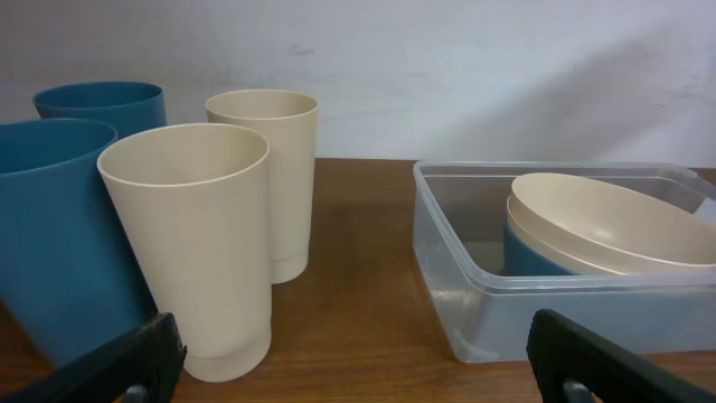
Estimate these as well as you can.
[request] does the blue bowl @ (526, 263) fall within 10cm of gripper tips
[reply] nope
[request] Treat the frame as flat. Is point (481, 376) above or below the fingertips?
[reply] below
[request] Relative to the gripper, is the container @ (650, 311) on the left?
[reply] nope
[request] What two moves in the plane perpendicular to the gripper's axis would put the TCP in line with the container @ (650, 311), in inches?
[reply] right: 8.3in; down: 4.4in
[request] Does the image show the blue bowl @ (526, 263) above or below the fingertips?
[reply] above
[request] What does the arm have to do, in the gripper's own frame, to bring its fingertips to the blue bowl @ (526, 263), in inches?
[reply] right: 5.8in; down: 4.6in; forward: 7.5in
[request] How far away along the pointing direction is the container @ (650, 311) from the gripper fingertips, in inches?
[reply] approx. 5.0in
